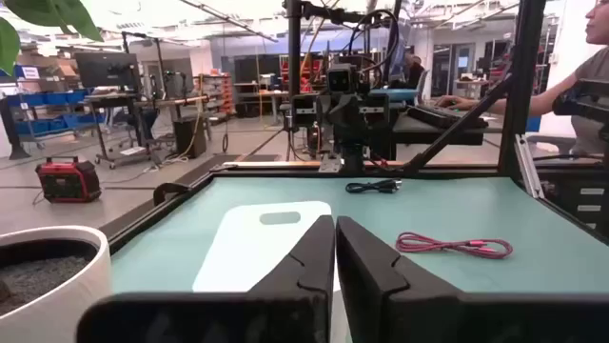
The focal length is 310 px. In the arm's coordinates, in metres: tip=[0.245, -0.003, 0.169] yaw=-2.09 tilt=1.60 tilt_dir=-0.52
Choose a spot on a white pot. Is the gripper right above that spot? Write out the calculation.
White pot: pixel (43, 322)
Spot straight below the gripper: below the image
Error right in the image ≈ -0.159 m
Error up in the image ≈ 0.036 m
Image right, in the arm's axes = (cos(yaw), sin(yaw)) = (cos(-2.09), sin(-2.09)) = (-0.496, -0.868)
Image up, in the arm's axes = (-sin(yaw), cos(yaw)) = (0.868, -0.496)
Move = error right · image right + error up · image up = -0.159 · (-0.496, -0.868) + 0.036 · (0.868, -0.496) = (0.110, 0.120) m
New position = tip + move = (0.245, -0.003) + (0.110, 0.120) = (0.355, 0.117) m
Distance to move = √(0.110² + 0.120²) = 0.163 m
Lined up (within 0.02 m)? 0.163 ≥ 0.02, so no
